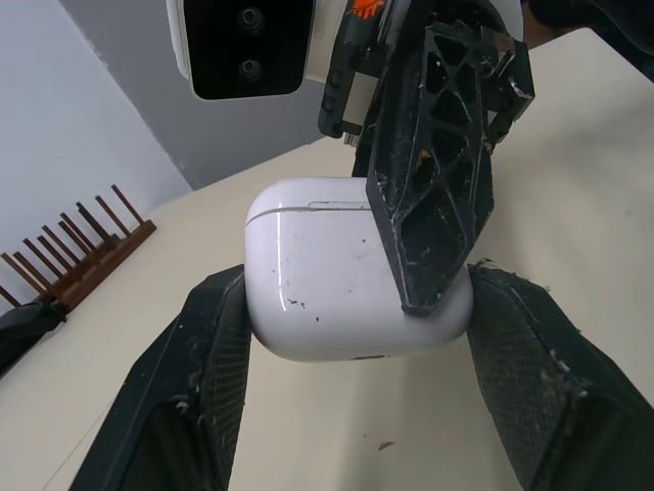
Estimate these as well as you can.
What is the depth value of pixel column 480, row 276? Use cm. Just the number.
8.4

How far into the scene is pixel column 505, row 430, counting from the camera? Use cm. Just the number.
7.4

How far off is pixel column 239, row 323 from whoever took this picture? Use cm. Just the number.
8.2

How far from the camera would you say pixel column 170, row 170 is? Use cm. Just the number.
86.7

Measure the straight-line distance from pixel column 505, row 430 to pixel column 239, row 323. Use cm. Just the number.
5.5

